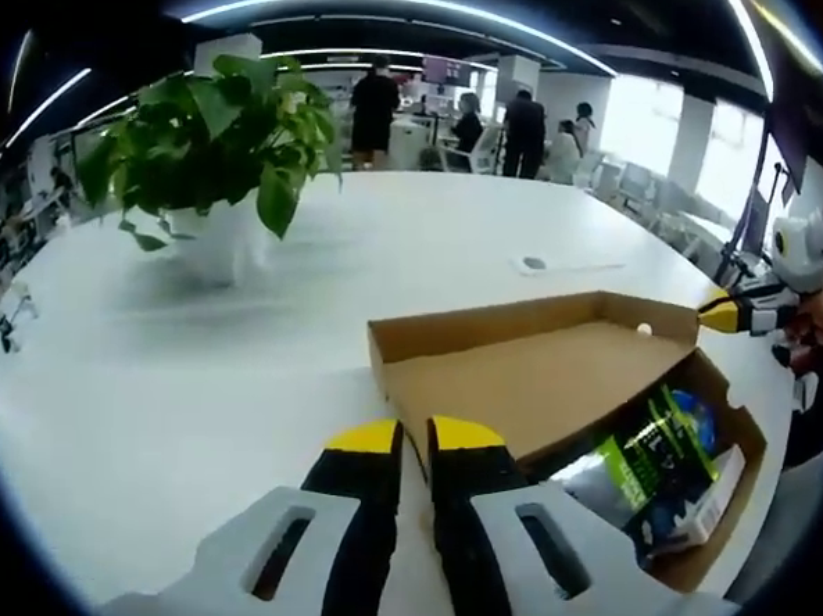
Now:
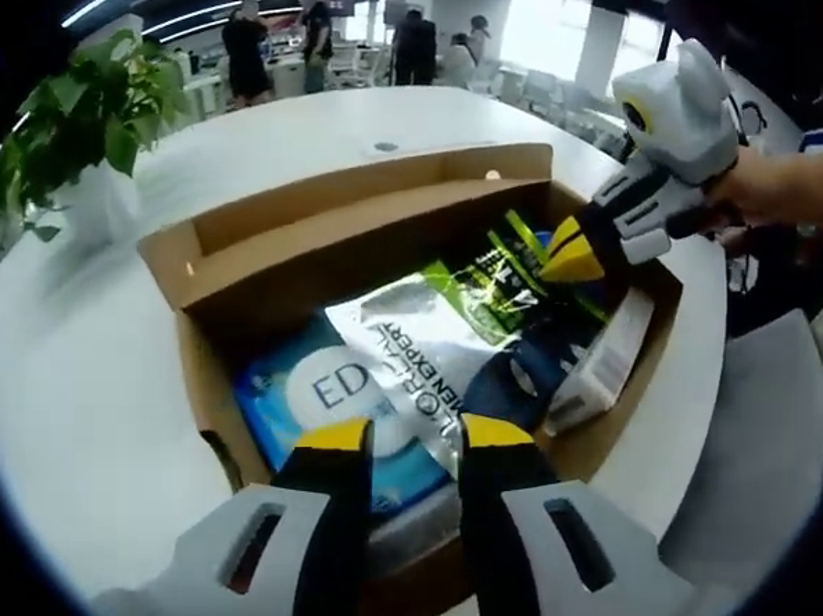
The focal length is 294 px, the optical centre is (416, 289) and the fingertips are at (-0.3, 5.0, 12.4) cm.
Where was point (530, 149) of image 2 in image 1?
[679, 310]
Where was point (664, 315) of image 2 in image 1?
[749, 471]
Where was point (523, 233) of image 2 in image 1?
[671, 403]
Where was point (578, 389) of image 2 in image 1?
[688, 528]
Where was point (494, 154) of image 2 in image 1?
[647, 308]
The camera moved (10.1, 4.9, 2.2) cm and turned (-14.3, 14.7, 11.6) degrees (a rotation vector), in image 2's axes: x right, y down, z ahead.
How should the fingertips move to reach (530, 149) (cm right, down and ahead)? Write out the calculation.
In image 1: (679, 310)
Lens distortion: too large to triangulate
Estimated depth: about 25.1 cm
Right of the camera: about 11.3 cm
Down from the camera: about -13.8 cm
From the fingertips = (right, down, depth) - fingertips = (11.3, -13.8, 25.1) - (-0.3, 5.0, 12.4) = (11.6, -18.8, 12.7) cm
Would closing now pinch that exact spot? no
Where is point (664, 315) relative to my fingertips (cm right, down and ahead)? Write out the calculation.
In image 1: (749, 471)
Lens distortion: too large to triangulate
Estimated depth: about 15.9 cm
Right of the camera: about 18.3 cm
Down from the camera: about 2.0 cm
From the fingertips = (right, down, depth) - fingertips = (18.3, 2.0, 15.9) - (-0.3, 5.0, 12.4) = (18.6, -3.0, 3.5) cm
Would closing now pinch that exact spot? no
